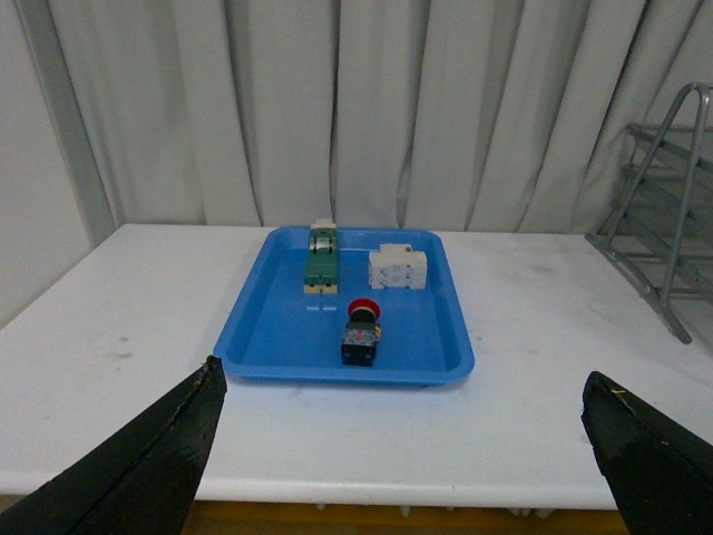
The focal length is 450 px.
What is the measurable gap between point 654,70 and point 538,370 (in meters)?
0.455

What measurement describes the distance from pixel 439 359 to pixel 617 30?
49.0cm

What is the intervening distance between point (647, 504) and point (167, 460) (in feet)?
0.282

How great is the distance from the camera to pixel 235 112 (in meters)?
0.644

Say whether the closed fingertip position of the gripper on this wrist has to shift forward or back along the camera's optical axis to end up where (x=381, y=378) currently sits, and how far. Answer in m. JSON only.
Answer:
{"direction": "forward", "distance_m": 0.328}

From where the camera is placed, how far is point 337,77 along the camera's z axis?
2.036 ft

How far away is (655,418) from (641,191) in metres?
0.697

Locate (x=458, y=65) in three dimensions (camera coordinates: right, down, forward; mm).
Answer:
(140, -285, 603)

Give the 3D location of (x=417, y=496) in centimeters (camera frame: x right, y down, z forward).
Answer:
(5.0, 18.2, 36.2)

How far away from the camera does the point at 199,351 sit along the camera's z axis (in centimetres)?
50.0

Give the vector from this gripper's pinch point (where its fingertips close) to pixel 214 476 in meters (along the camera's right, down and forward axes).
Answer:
(-0.127, 0.148, 0.267)

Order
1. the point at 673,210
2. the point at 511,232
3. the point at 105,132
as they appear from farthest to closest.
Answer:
the point at 511,232, the point at 105,132, the point at 673,210

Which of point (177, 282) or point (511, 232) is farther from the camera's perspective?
point (511, 232)

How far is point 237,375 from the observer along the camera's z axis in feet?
1.413

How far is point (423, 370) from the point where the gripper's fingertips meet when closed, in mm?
348

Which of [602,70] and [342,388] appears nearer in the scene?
[342,388]

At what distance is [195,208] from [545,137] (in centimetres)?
56.8

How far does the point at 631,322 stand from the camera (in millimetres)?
557

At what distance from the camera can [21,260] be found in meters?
0.563

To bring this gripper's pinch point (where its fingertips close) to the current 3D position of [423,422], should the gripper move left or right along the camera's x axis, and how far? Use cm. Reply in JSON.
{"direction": "right", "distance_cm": 5.5}

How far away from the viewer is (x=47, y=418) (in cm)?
41.6

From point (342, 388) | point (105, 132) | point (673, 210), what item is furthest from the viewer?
point (105, 132)

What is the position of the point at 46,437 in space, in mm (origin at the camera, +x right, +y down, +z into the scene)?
(-280, 148, 398)

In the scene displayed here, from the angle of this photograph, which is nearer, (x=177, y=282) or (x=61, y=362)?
(x=61, y=362)

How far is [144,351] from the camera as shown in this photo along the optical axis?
19.62 inches

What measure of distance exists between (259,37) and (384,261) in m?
0.341

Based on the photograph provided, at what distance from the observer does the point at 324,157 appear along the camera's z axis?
0.681 meters
